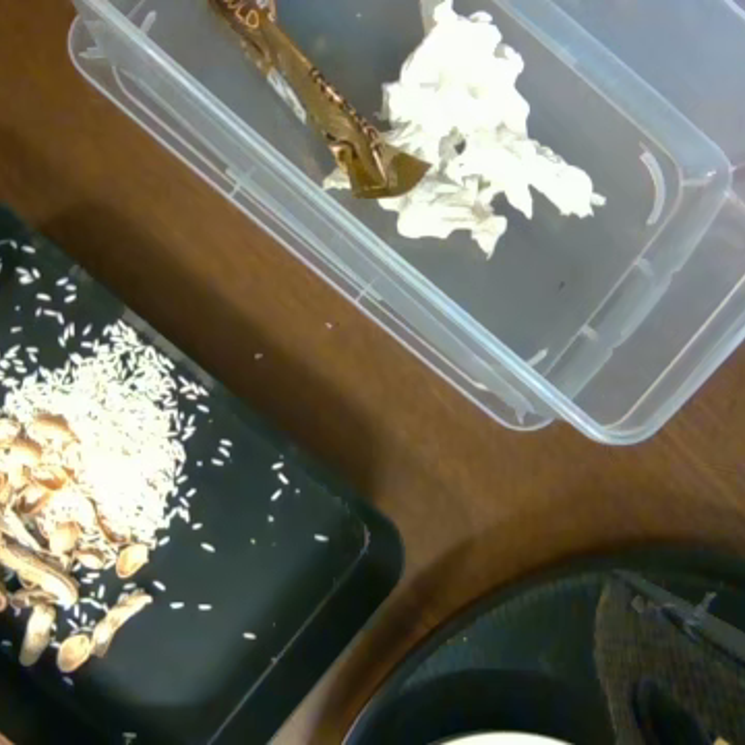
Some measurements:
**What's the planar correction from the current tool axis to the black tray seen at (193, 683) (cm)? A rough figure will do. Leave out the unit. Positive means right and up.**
(-4, -22)

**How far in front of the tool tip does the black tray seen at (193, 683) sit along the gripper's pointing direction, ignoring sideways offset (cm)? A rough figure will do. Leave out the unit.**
17

